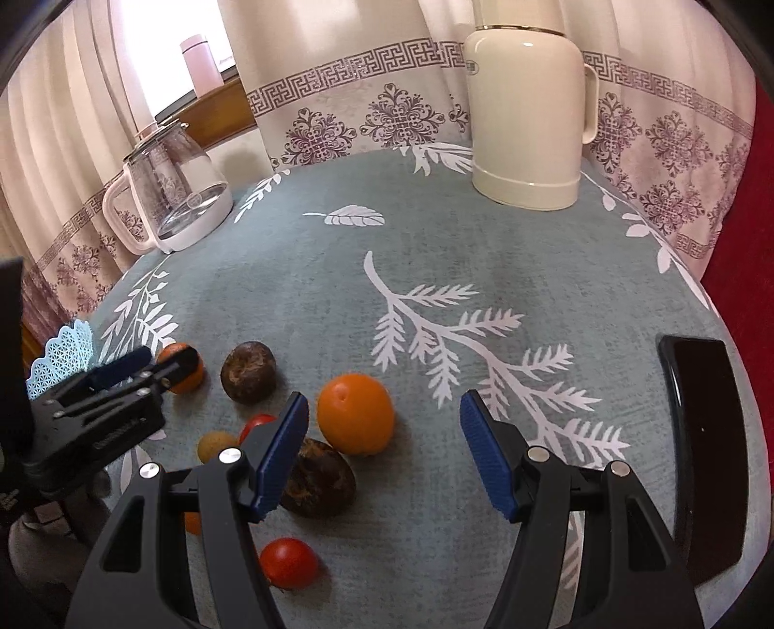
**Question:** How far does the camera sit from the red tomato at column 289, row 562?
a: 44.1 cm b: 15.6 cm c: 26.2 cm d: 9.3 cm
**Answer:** d

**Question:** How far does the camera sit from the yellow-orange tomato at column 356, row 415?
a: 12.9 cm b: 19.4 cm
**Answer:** a

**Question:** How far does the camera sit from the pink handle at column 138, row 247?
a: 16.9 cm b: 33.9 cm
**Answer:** b

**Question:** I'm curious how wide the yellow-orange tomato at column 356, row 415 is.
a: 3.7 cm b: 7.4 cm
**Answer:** a

